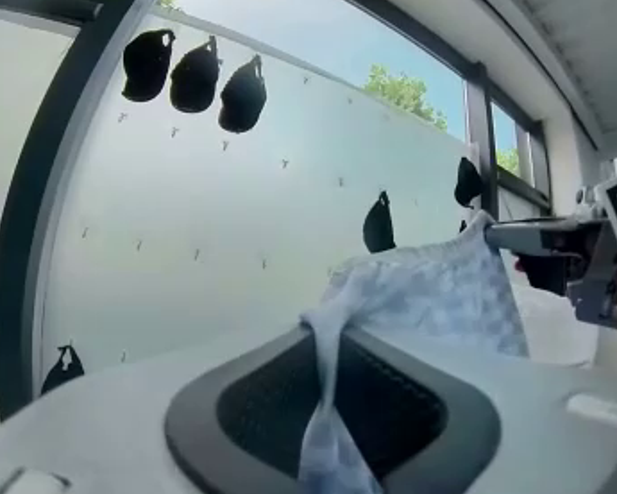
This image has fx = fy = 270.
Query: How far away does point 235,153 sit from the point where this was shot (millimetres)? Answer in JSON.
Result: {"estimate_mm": 762}
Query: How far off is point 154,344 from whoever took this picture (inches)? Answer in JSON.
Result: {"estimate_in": 27.2}
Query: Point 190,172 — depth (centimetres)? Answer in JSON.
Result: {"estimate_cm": 71.3}
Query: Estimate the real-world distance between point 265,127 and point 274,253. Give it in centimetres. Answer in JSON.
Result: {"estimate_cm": 39.5}
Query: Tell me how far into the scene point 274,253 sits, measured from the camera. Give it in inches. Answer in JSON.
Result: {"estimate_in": 32.4}
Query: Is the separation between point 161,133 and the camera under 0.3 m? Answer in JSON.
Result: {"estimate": false}
